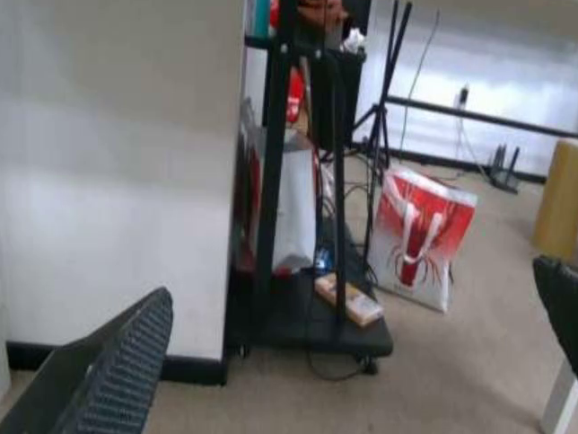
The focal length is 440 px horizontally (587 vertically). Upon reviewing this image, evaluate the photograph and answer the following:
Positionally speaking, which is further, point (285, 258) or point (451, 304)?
point (451, 304)

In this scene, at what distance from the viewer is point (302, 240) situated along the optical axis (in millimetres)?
1141

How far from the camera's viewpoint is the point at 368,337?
106.9 centimetres

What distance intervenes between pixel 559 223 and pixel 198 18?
1823 mm

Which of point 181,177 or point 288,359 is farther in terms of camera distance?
point 288,359

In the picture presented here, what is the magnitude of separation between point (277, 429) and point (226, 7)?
61.7 cm

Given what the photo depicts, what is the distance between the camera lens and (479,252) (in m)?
1.864

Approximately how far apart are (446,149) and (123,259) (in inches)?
103.50

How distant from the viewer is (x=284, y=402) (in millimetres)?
963

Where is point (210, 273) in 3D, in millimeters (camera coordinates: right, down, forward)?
(-158, 89, 904)

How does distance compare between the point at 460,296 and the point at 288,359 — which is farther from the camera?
the point at 460,296

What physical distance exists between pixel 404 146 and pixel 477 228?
99.4 cm

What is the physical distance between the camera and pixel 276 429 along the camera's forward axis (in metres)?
0.893

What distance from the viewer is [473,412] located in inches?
40.06

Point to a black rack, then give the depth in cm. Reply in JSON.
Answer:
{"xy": [270, 194], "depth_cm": 99.2}

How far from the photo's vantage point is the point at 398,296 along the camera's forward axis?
56.24 inches

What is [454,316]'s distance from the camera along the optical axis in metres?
1.386

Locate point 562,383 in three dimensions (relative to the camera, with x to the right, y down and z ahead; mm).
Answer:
(633, 288, 956)
